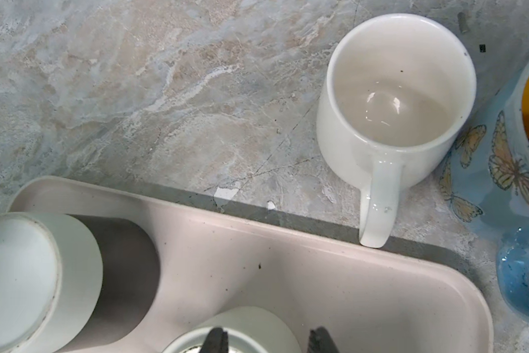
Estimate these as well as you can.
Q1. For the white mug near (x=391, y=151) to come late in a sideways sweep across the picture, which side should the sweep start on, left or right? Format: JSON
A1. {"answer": "left"}

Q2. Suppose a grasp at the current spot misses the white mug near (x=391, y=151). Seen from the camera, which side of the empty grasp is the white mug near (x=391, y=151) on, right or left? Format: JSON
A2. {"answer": "right"}

